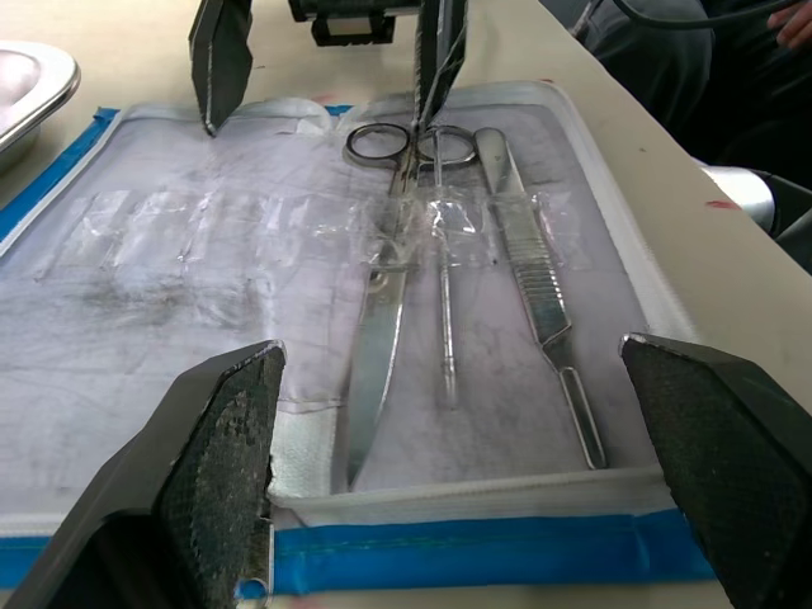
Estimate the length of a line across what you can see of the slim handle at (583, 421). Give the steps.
True span ≈ 2.2 cm
Endpoints: (566, 366), (599, 469)
Apparent span = √((599 − 566)² + (469 − 366)²) = 108 px
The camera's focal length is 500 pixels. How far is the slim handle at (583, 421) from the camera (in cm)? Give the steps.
Depth = focal length × true span / apparent span = 500 × 2.2 / 108 = 10.2 cm
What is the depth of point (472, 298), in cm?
12.0
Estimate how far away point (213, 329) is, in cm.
11.7
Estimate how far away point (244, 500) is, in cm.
7.2
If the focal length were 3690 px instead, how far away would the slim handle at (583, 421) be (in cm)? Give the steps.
Depth = focal length × true span / apparent span = 3690 × 2.2 / 108 = 75.2 cm
